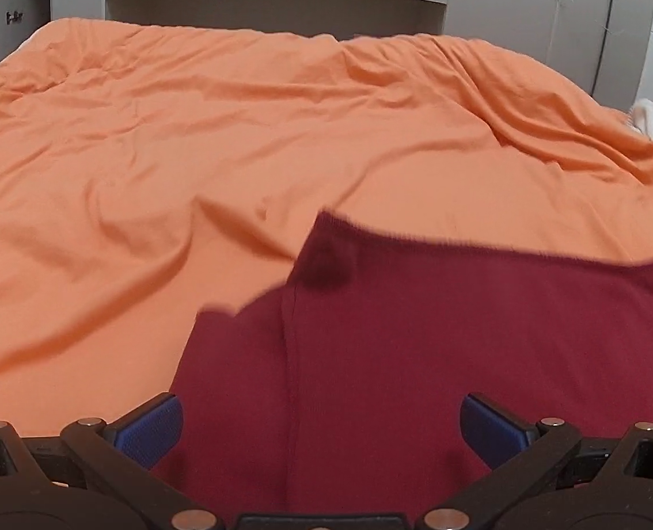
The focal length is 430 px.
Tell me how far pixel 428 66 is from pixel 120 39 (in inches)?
29.84

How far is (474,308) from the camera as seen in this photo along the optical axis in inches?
11.34

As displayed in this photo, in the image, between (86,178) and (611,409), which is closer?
(611,409)

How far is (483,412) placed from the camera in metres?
0.123

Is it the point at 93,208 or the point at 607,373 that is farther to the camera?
the point at 93,208

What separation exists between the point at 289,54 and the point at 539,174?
51.6 cm

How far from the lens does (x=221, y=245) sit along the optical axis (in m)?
0.344

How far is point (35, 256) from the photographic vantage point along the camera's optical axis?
0.305 meters

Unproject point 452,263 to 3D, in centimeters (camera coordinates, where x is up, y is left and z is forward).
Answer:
(0.2, -9.8, 32.7)

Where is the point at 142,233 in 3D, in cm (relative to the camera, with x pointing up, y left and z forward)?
(2.8, 15.2, 33.3)

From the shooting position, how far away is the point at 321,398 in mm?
204

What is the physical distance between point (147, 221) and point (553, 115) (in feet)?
2.293

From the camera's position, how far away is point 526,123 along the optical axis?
2.238ft

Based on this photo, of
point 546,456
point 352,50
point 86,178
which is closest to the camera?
point 546,456

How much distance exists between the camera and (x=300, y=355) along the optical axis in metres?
0.231

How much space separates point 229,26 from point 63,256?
1627mm

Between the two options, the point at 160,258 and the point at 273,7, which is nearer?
the point at 160,258

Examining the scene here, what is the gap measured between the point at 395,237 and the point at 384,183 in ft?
0.531

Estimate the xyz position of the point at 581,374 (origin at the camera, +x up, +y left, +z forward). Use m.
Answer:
(-0.066, -0.160, 0.229)

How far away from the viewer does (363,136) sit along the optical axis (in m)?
0.574

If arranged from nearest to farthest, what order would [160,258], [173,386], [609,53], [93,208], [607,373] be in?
[173,386] < [607,373] < [160,258] < [93,208] < [609,53]

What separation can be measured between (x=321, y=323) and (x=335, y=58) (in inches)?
25.06

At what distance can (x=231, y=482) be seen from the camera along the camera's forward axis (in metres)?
0.155
